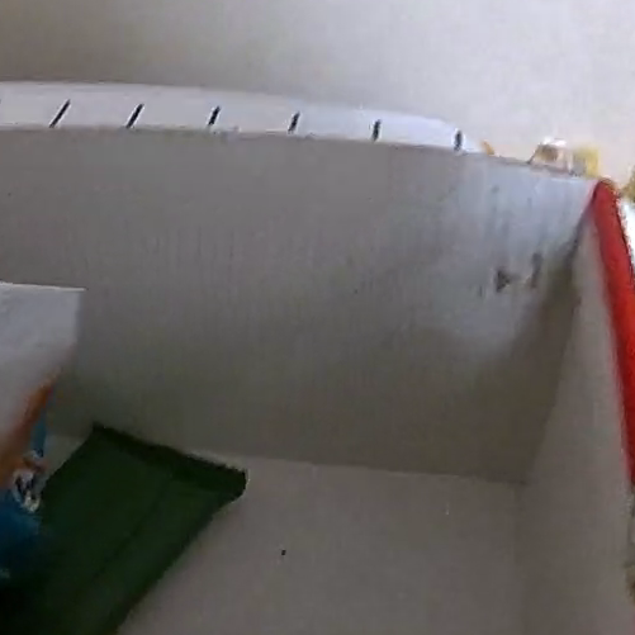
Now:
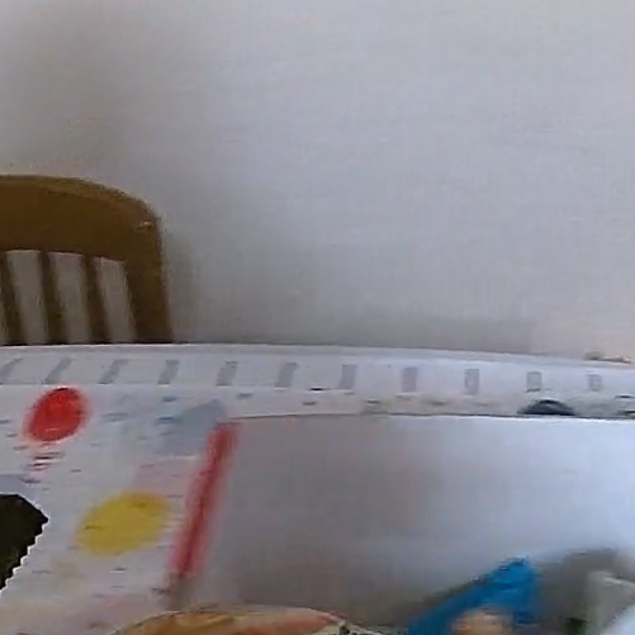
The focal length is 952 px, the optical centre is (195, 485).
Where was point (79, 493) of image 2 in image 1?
out of view
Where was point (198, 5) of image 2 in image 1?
out of view
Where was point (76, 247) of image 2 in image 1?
out of view
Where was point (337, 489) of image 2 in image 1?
out of view
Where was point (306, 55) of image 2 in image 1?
out of view
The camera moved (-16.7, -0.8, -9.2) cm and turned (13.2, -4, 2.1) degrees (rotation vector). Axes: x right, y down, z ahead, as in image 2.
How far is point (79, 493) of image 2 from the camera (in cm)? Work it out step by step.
In image 1: out of view, so can't triangulate
Estimated depth ≈ 51.1 cm
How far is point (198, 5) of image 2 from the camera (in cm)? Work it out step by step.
In image 1: out of view, so can't triangulate
Estimated depth ≈ 105.6 cm
